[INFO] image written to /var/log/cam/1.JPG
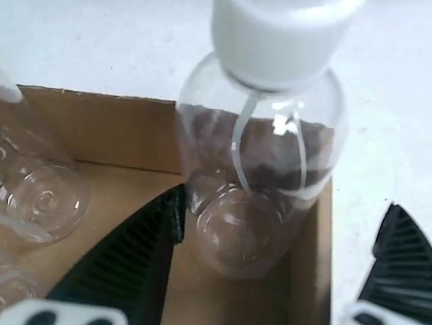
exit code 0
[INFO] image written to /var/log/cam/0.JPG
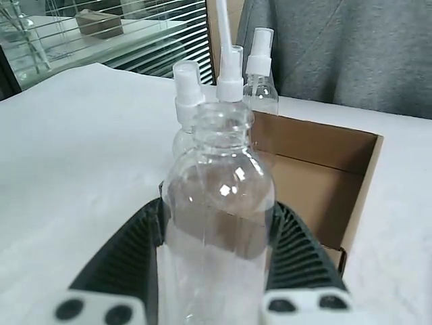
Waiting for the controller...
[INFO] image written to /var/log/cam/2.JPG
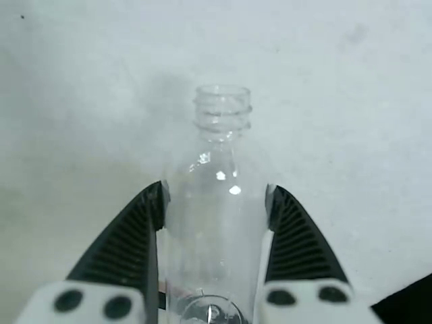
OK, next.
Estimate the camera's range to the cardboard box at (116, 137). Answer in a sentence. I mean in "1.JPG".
From the lens, the cardboard box at (116, 137) is about 167 mm away.

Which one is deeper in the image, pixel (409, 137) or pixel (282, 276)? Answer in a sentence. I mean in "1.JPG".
Out of pixel (282, 276) and pixel (409, 137), the one further from the camera is pixel (409, 137).

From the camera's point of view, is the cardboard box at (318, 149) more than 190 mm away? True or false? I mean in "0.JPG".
true

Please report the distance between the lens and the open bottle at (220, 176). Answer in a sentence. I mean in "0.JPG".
The camera is separated from the open bottle at (220, 176) by 121 mm.

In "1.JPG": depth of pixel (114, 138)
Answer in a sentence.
In camera coordinates, pixel (114, 138) has a depth of 168 mm.

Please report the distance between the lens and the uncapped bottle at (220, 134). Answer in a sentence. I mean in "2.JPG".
The uncapped bottle at (220, 134) has a depth from the camera of 147 mm.

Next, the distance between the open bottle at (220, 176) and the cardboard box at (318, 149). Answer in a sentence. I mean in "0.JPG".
The Euclidean distance from the open bottle at (220, 176) to the cardboard box at (318, 149) measures 260 mm.

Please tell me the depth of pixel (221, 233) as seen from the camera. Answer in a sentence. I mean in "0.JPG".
In camera coordinates, pixel (221, 233) has a depth of 125 mm.

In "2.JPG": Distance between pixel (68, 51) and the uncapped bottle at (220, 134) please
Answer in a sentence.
The straight-line distance between pixel (68, 51) and the uncapped bottle at (220, 134) is 79 mm.

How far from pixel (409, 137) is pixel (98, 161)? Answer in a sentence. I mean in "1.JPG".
Taking depth into account, pixel (98, 161) and pixel (409, 137) are 169 mm apart.

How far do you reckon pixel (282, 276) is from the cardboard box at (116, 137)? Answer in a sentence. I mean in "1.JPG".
The straight-line distance between pixel (282, 276) and the cardboard box at (116, 137) is 98 mm.

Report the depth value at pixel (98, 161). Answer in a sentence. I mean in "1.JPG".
Measured from the camera, pixel (98, 161) is 187 mm away.

